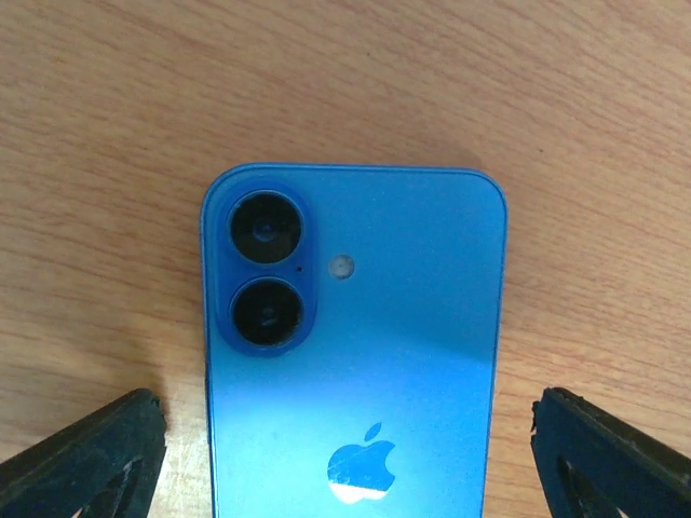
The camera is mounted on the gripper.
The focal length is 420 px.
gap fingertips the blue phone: 1.3 centimetres
